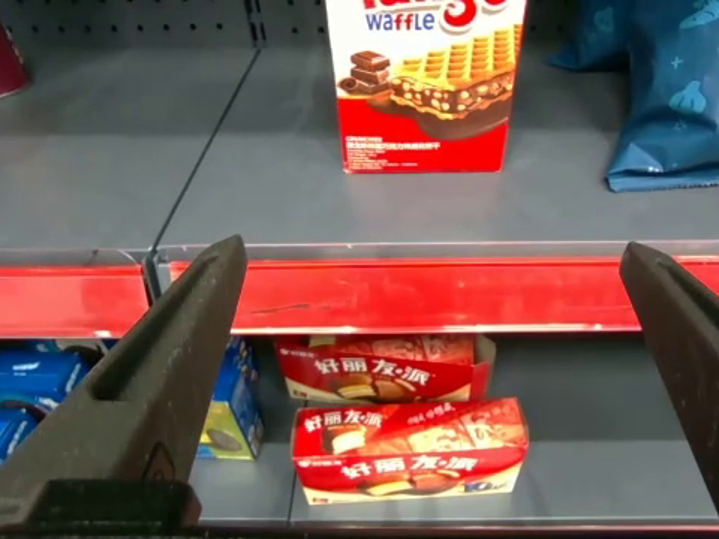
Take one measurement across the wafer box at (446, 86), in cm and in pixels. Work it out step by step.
True span ≈ 10.3 cm
Edge pixels: (336, 86), (514, 86)
Span in the image = 514 - 336 = 178 px
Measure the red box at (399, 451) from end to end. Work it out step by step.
True span ≈ 24.0 cm
Edge pixels: (294, 457), (527, 445)
Span in the image = √((527 - 294)² + (457 - 445)²) = 233 px
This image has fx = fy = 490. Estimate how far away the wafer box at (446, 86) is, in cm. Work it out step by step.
Depth = focal length × true span / span in the image = 490 × 10.3 / 178 = 28.4 cm
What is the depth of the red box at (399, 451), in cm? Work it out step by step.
Depth = focal length × true span / span in the image = 490 × 24.0 / 233 = 50.5 cm
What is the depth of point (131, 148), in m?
0.337
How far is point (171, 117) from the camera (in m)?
0.373
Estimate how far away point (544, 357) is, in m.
0.706
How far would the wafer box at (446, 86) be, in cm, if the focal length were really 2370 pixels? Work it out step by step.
Depth = focal length × true span / span in the image = 2370 × 10.3 / 178 = 137.1 cm
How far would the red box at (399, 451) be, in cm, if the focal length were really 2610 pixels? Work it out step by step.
Depth = focal length × true span / span in the image = 2610 × 24.0 / 233 = 268.8 cm
